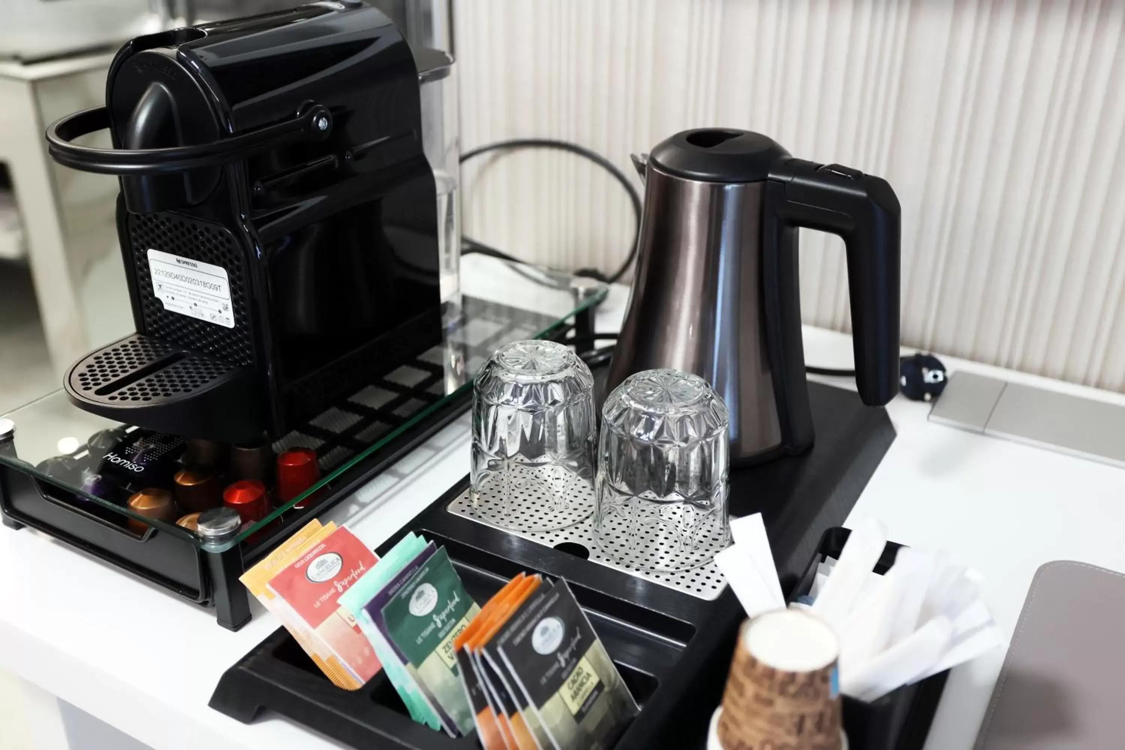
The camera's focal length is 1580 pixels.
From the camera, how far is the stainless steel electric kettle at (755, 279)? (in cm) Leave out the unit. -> 85.7
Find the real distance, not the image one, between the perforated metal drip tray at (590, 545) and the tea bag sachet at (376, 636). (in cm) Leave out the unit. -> 15.8
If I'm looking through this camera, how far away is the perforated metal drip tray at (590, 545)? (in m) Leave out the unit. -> 0.817
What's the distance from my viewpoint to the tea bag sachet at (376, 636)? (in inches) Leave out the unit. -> 27.3
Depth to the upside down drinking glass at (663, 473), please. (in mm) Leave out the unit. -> 817
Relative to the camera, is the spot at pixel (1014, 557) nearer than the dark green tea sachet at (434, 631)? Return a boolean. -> false
